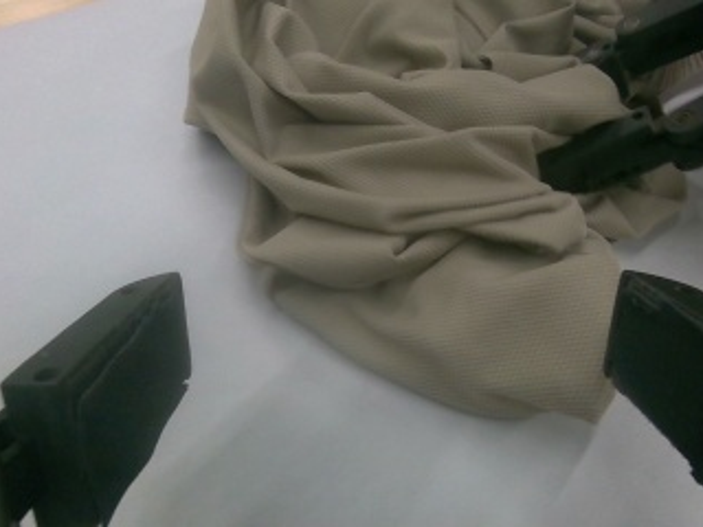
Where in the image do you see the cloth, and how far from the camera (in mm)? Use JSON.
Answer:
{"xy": [453, 330], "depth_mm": 105}

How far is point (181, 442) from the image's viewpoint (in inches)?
4.75

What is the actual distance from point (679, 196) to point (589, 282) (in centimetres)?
11.1

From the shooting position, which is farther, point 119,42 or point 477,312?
point 119,42

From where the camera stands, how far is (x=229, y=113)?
0.524 ft

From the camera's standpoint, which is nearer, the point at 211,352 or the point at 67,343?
the point at 67,343

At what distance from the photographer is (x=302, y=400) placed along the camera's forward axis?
5.09 inches

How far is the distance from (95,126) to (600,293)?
0.634 feet

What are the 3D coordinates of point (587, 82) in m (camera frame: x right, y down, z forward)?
(0.073, -0.056, 0.147)

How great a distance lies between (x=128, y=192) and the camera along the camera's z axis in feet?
0.566

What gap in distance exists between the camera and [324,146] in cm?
13.6

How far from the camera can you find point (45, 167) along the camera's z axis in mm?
177

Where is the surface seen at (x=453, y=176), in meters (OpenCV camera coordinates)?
(0.025, -0.021, 0.116)

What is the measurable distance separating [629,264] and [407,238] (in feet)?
0.321

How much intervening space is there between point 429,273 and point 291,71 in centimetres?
7.4

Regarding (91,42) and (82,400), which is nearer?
(82,400)

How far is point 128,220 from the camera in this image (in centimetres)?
16.4

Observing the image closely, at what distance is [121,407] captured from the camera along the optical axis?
2.76 inches
